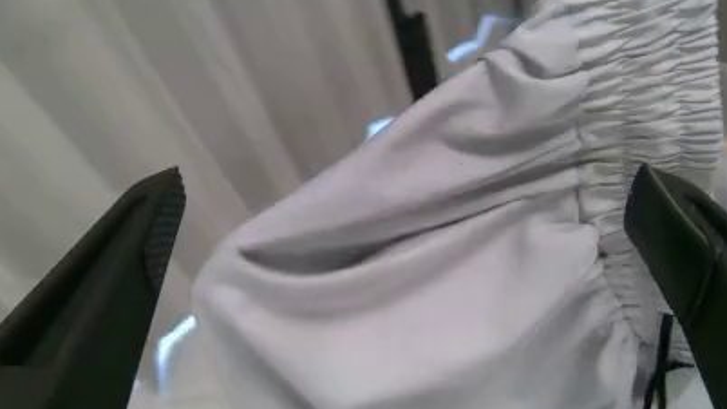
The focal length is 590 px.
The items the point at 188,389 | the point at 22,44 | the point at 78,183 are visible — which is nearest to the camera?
the point at 22,44

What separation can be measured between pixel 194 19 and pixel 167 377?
833 mm

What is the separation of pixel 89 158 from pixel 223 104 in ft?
1.017

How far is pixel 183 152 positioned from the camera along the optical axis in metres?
1.280

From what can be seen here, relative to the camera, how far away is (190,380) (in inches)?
54.45

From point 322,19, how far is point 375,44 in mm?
195

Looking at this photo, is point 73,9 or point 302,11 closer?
point 73,9

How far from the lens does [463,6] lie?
1821 mm

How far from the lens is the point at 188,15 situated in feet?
3.858

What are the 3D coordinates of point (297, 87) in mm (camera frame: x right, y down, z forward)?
(-163, -289, 1461)

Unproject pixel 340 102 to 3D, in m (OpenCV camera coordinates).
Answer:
(-0.061, -0.276, 1.598)

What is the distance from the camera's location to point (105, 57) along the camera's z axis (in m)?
1.091

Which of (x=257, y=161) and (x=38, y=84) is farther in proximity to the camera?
(x=257, y=161)

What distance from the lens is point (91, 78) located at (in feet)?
3.569

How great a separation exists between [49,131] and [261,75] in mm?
478

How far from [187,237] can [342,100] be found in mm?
555

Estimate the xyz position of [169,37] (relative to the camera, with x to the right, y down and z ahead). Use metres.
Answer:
(-0.387, -0.333, 1.166)

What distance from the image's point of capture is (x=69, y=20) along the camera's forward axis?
1026 mm

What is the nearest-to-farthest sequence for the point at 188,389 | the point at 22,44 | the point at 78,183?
the point at 22,44 < the point at 78,183 < the point at 188,389

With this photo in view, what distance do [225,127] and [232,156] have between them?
0.076 metres

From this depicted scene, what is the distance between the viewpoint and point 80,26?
3.416 ft

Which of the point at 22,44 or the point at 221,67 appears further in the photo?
the point at 221,67

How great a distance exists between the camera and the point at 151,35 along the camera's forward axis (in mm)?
1138
